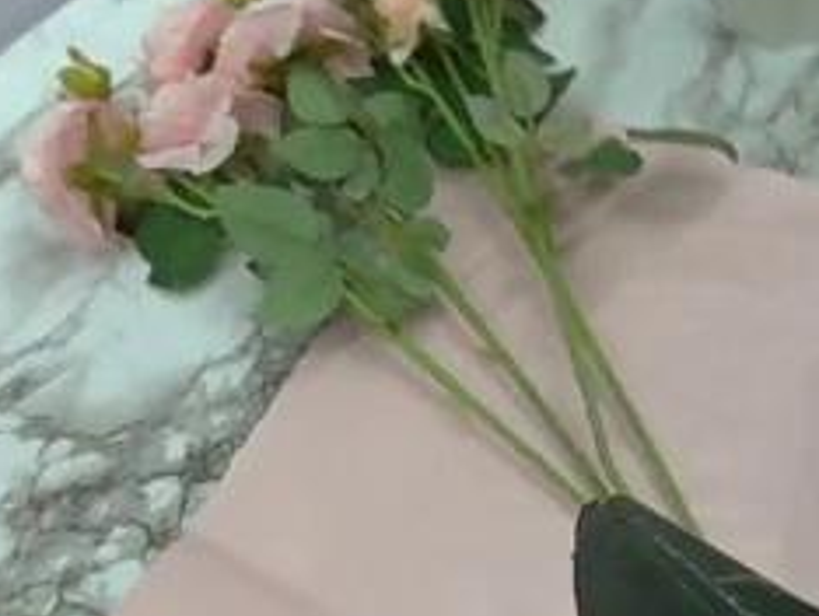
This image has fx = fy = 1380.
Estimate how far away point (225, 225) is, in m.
0.63
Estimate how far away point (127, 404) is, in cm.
66.1
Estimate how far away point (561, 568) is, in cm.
55.2
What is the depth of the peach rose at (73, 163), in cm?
69.0
